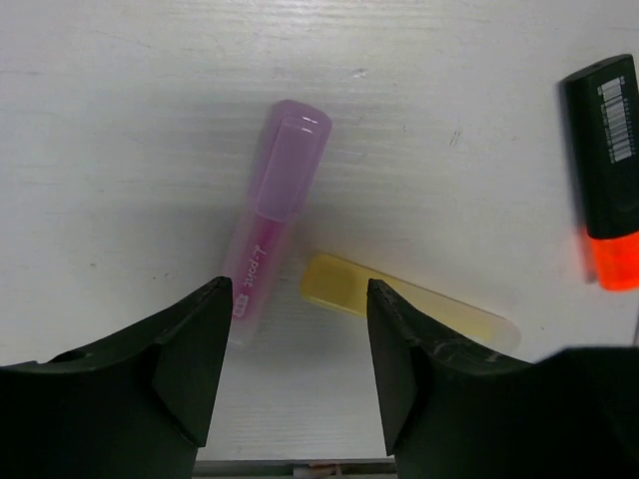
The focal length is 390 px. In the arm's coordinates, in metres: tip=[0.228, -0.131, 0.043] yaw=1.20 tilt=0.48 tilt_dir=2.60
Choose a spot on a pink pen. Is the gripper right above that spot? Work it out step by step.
Pink pen: at (296, 132)
Going straight down, the gripper lands at: (294, 249)
Error right in the picture ≈ 0.001 m
Error up in the picture ≈ 0.054 m
Picture right, in the arm's axes = (cos(yaw), sin(yaw)) = (cos(1.20), sin(1.20)) = (0.362, 0.932)
Picture up, in the arm's axes = (-sin(yaw), cos(yaw)) = (-0.932, 0.362)
Move = error right × picture right + error up × picture up = 0.001 × (0.362, 0.932) + 0.054 × (-0.932, 0.362) = (-0.050, 0.020) m
Goal = tip + move = (0.228, -0.131) + (-0.050, 0.020) = (0.178, -0.111) m
Length of the move = √((-0.050)² + 0.020²) = 0.054 m
Lined up (within 0.02 m)? 0.054 ≥ 0.02, so no
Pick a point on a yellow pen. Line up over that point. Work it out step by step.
Yellow pen: at (333, 281)
Going straight down, the gripper lands at: (294, 249)
Error right in the picture ≈ 0.018 m
Error up in the picture ≈ -0.012 m
Picture right, in the arm's axes = (cos(yaw), sin(yaw)) = (cos(1.20), sin(1.20)) = (0.362, 0.932)
Picture up, in the arm's axes = (-sin(yaw), cos(yaw)) = (-0.932, 0.362)
Move = error right × picture right + error up × picture up = 0.018 × (0.362, 0.932) + (-0.012) × (-0.932, 0.362) = (0.018, 0.012) m
Goal = tip + move = (0.228, -0.131) + (0.018, 0.012) = (0.246, -0.119) m
Length of the move = √(0.018² + 0.012²) = 0.022 m
Already lined up (within 0.02 m)? 0.022 ≥ 0.02, so no
